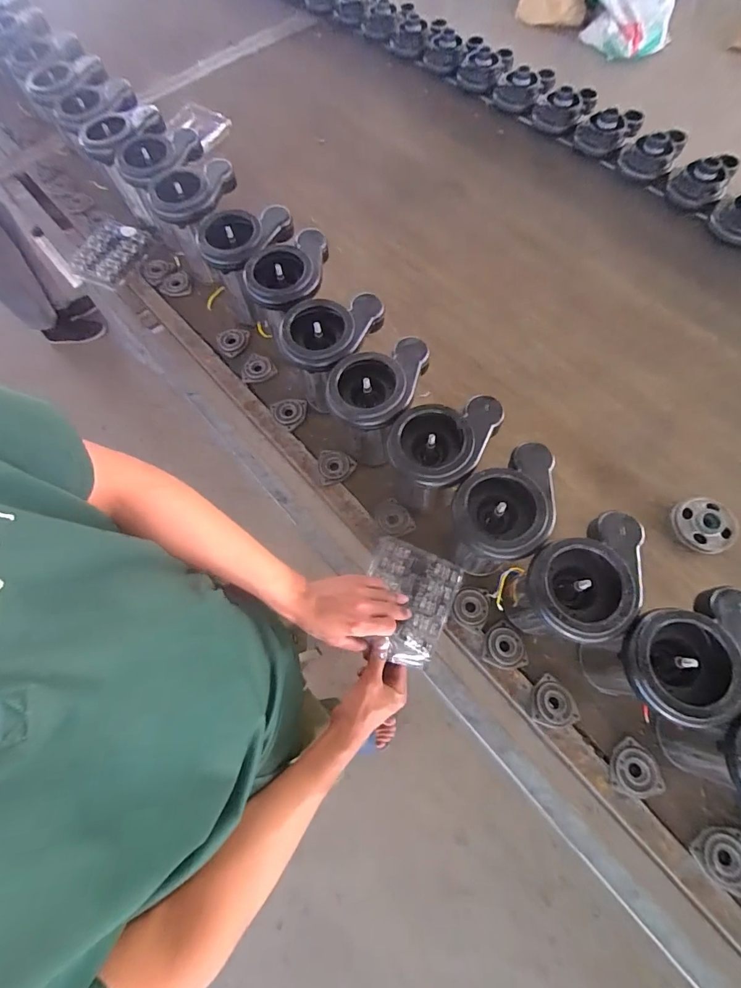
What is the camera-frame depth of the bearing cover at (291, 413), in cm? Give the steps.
Edges: (269, 409), (307, 409)
Physical size parallel to the image plane ≈ 7.1 cm
Size in pixels = 307 − 269 = 38 px
Focal length ≈ 430 px
Depth = focal length × physical size / size in pixels = 430 × 7.1 / 38 = 80.3 cm
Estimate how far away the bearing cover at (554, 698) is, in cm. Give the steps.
Edges: (548, 674), (548, 729)
Physical size parallel to the image plane ≈ 7.7 cm
Size in pixels = 729 − 674 = 55 px
Depth = focal length × physical size / size in pixels = 430 × 7.7 / 55 = 60.2 cm
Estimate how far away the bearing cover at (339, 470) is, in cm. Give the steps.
Edges: (316, 465), (356, 465)
Physical size parallel to the image plane ≈ 7.2 cm
Size in pixels = 356 − 316 = 40 px
Depth = focal length × physical size / size in pixels = 430 × 7.2 / 40 = 77.4 cm
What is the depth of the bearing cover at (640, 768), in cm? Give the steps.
Edges: (633, 737), (633, 798)
Physical size parallel to the image plane ≈ 8.2 cm
Size in pixels = 798 − 737 = 61 px
Depth = focal length × physical size / size in pixels = 430 × 8.2 / 61 = 57.8 cm
